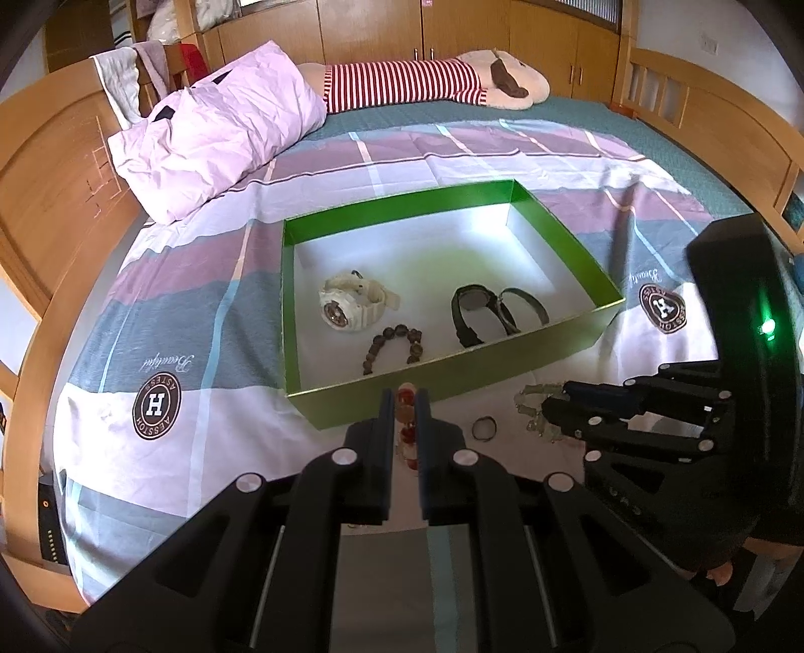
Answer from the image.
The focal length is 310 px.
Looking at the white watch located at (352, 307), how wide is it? about 2.6 inches
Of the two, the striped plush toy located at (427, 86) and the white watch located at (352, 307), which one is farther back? the striped plush toy
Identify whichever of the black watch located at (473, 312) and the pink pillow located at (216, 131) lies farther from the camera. the pink pillow
